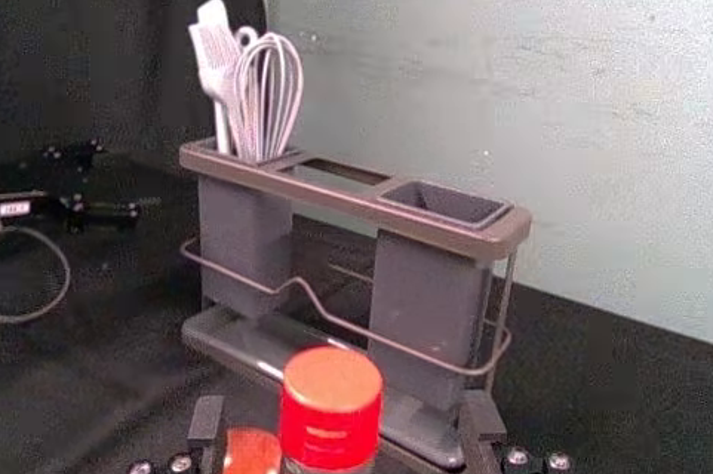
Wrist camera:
(1) Set the gripper width for the red cap: how wide is it (millimeters)?
Solution: roughly 27 millimetres
(2) Need depth of the red cap from the camera. Give it in millimeters.
Solution: roughly 158 millimetres
